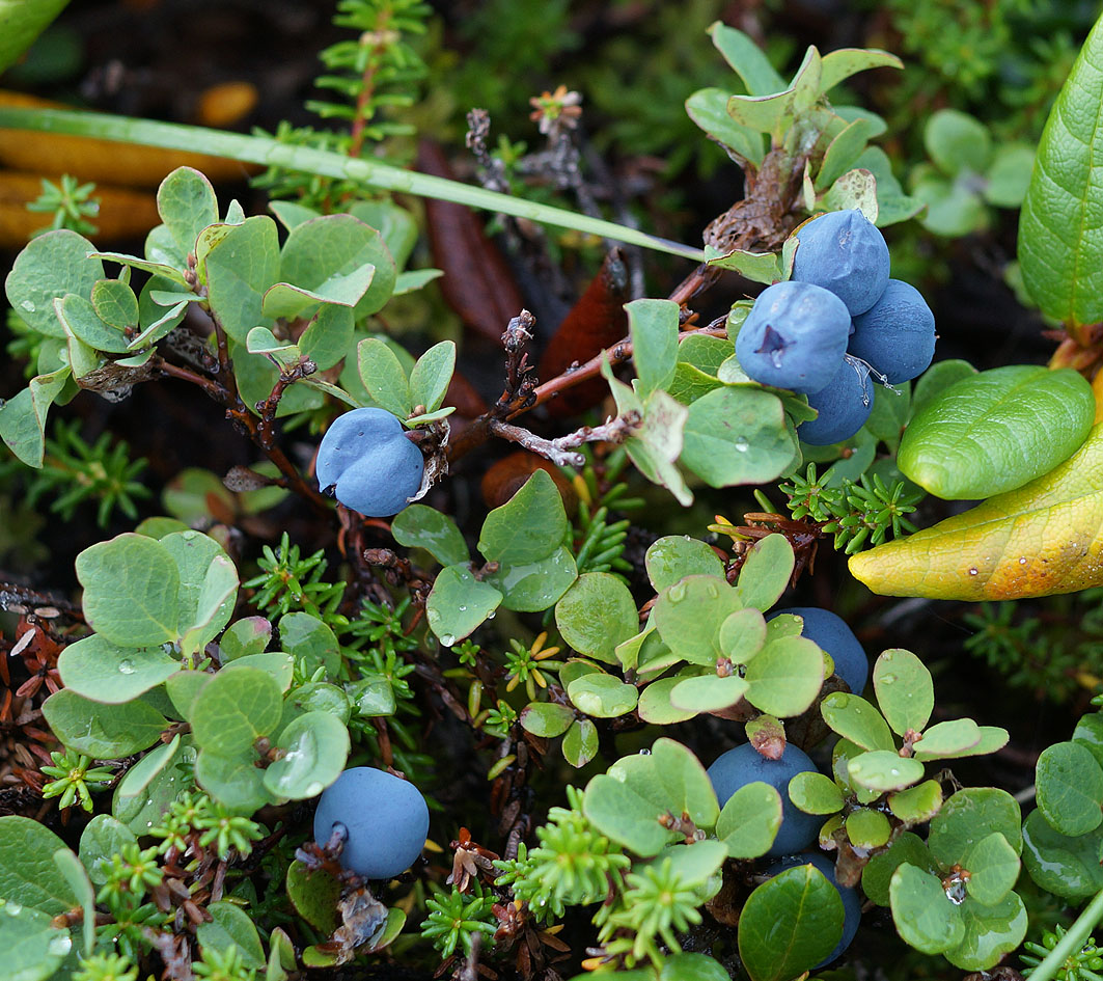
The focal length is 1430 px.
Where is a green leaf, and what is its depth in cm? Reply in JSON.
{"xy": [996, 432], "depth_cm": 11.3}
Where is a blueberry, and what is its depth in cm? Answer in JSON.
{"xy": [793, 336], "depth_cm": 10.2}
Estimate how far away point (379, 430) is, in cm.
10.8
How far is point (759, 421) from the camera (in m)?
0.106
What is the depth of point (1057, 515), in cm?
11.4
